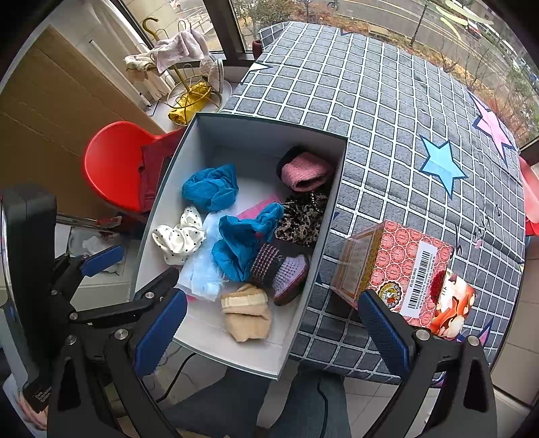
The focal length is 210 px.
[request] Please work out how wide the pink cloth at pixel column 307, row 170 is.
[reply] 2.0 inches
[request] Tell me the distance from the viewpoint to the cream scrunchie.
[reply] 9.0 inches
[request] depth from camera for the red stool at pixel column 113, row 155
[reply] 19.5 inches
